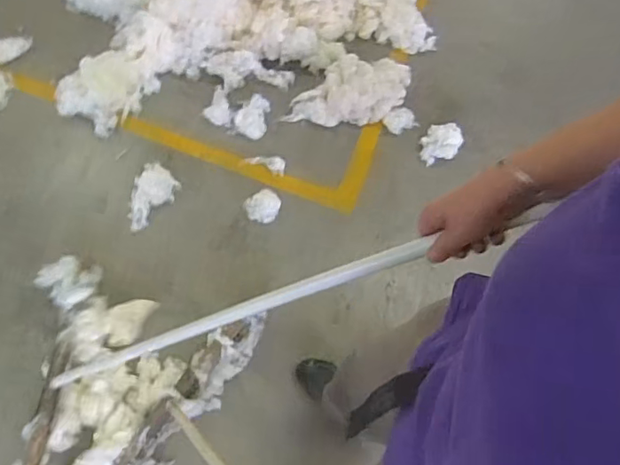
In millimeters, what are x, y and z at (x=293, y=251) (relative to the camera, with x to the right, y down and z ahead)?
(-45, 49, 1466)

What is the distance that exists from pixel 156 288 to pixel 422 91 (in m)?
1.006

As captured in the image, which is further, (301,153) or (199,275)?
(301,153)

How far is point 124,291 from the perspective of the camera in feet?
4.452

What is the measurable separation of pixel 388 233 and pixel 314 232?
19.5 centimetres

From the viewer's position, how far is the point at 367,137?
158.1cm

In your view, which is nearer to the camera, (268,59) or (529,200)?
(529,200)

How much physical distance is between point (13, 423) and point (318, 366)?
69.6 cm

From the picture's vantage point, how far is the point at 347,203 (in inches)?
59.63

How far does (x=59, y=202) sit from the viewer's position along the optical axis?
1.372 meters

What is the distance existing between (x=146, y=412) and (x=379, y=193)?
31.42 inches

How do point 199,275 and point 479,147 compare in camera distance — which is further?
point 479,147

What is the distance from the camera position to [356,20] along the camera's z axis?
1.691 metres

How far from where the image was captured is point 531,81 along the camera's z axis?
5.619ft

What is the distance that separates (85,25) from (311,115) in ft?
2.505

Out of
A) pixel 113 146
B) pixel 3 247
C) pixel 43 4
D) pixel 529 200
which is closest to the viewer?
pixel 529 200

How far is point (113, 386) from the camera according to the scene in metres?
1.207

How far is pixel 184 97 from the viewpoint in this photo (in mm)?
1588

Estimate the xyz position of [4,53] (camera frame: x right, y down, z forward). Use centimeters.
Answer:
(-88.8, -52.0, 154.6)

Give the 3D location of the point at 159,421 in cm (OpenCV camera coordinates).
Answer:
(-32.1, 40.2, 118.8)

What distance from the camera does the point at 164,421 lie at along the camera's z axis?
1.192 m

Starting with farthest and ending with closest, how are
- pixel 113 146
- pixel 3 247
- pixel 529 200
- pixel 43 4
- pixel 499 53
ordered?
1. pixel 499 53
2. pixel 43 4
3. pixel 113 146
4. pixel 3 247
5. pixel 529 200

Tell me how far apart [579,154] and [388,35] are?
133.7 centimetres
